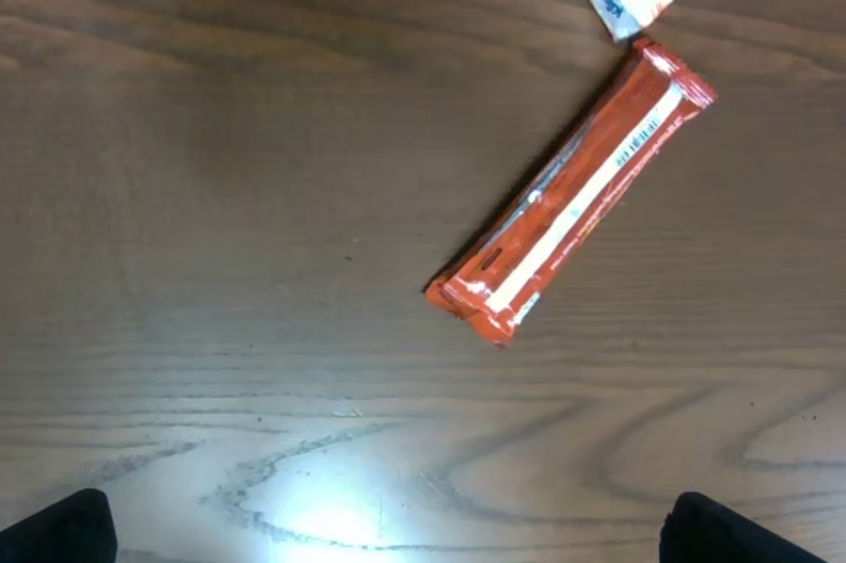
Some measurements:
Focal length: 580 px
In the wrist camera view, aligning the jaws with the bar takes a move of 9.6 centimeters right and 0.1 centimeters up.
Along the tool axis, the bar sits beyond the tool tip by 22.4 centimeters.
